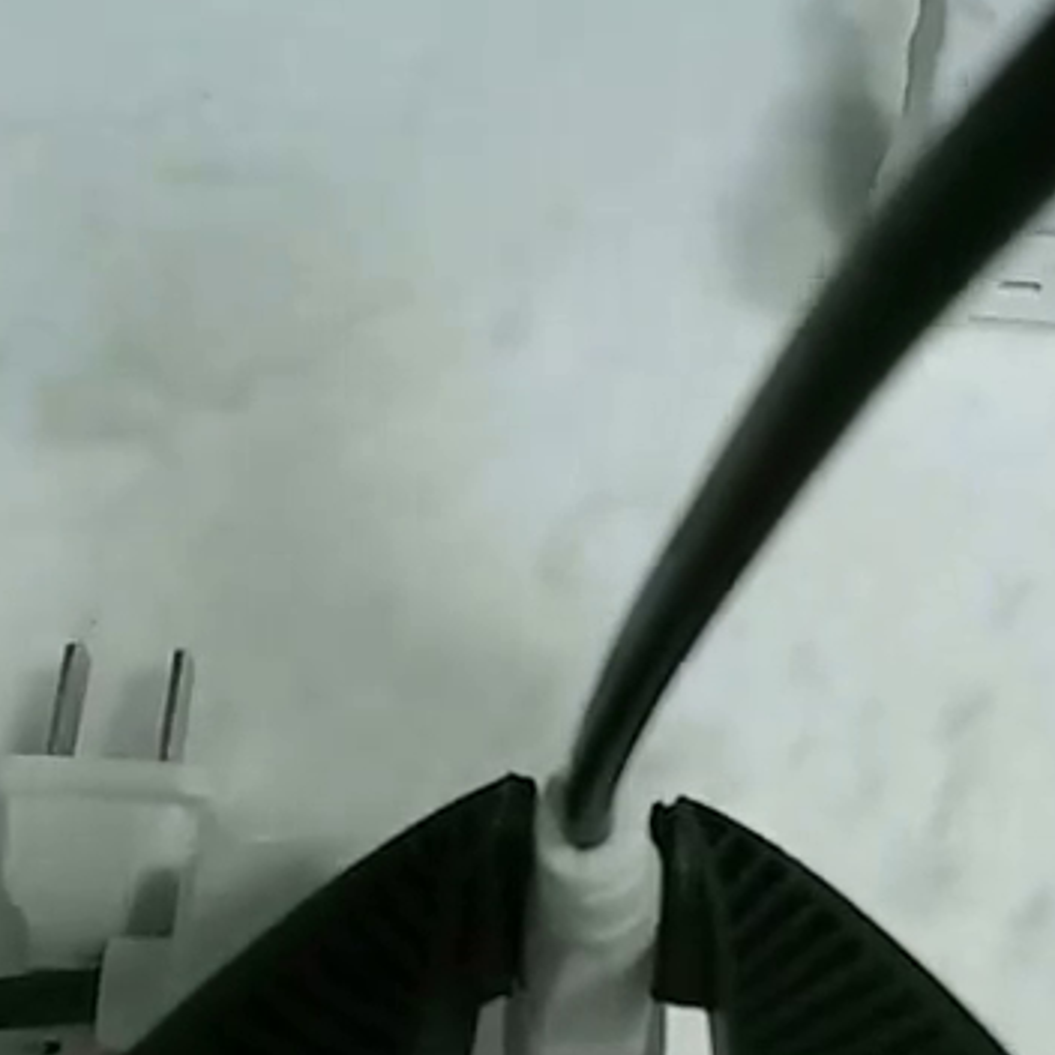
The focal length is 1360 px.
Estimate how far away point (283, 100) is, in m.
0.214
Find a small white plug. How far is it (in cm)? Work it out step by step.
Location: (582, 1014)
Edge pixels: (526, 936), (654, 936)
Apparent size = 654 − 526 = 128 px
Actual size ≈ 1.2 cm
Distance from the camera = focal length × actual size ÷ apparent size = 1360 × 1.2 ÷ 128 = 12.8 cm
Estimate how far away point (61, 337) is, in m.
0.196
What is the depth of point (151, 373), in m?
0.194
